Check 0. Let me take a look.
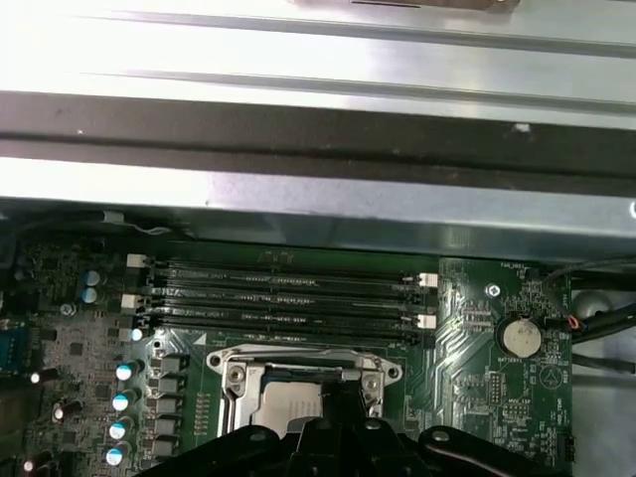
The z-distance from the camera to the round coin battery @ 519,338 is 0.205 m.
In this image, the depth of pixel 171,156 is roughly 0.067 m.
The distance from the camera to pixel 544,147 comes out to 0.066 m.
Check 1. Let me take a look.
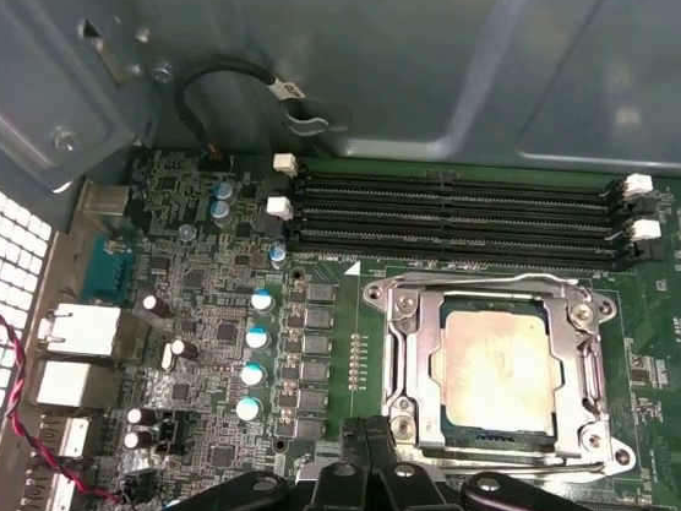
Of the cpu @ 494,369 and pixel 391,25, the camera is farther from the cpu @ 494,369.
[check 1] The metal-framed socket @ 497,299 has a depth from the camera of 0.195 m.
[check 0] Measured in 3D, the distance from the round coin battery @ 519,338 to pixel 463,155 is 0.174 m.
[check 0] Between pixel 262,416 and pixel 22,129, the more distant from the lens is pixel 262,416.
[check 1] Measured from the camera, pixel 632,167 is 0.213 m away.
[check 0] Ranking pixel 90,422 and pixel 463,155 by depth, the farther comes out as pixel 90,422.
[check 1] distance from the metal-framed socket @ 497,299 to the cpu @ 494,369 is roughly 0.028 m
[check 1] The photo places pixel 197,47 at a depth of 0.163 m.
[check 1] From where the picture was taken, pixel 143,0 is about 0.143 m away.
